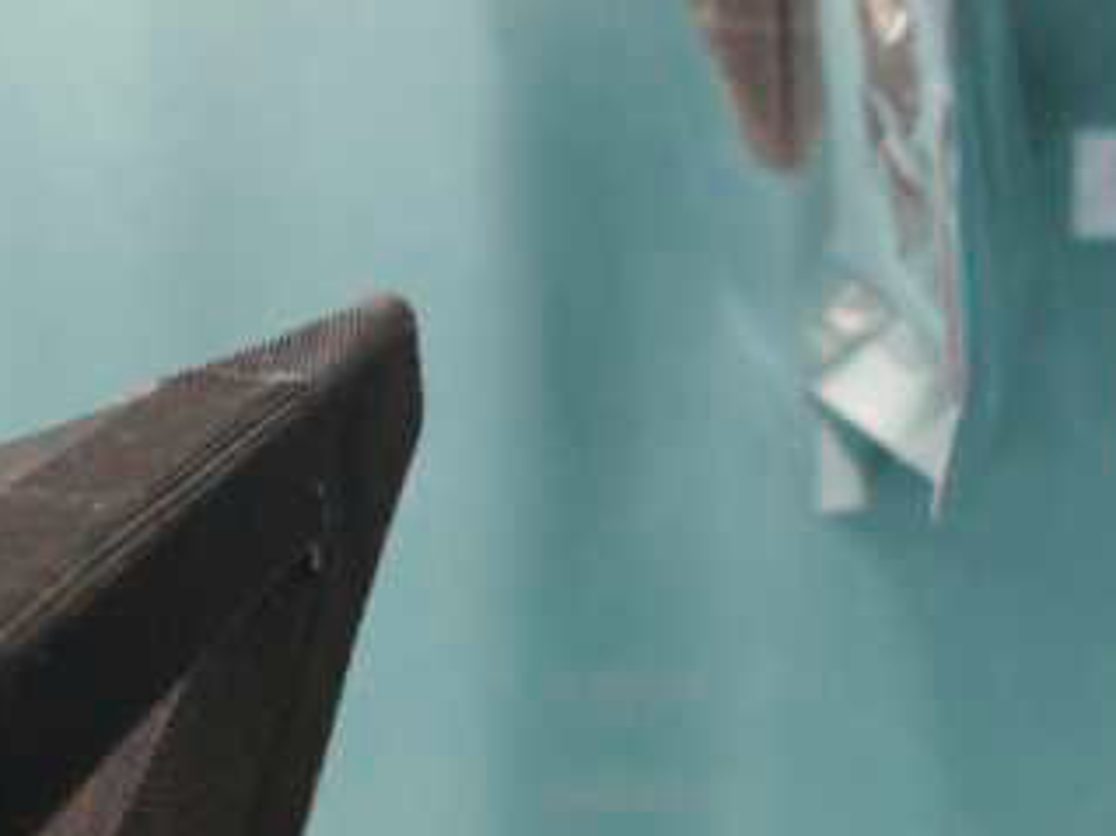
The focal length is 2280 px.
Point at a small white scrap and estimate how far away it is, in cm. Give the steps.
Pixel: (1096, 148)
Opposite edges: (1102, 127), (1102, 239)
Apparent span = 239 - 127 = 112 px
True span ≈ 2.0 cm
Distance = focal length × true span / apparent span = 2280 × 2.0 / 112 = 40.7 cm
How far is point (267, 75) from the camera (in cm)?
38.5
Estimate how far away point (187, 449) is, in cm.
12.0
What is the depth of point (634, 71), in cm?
38.9
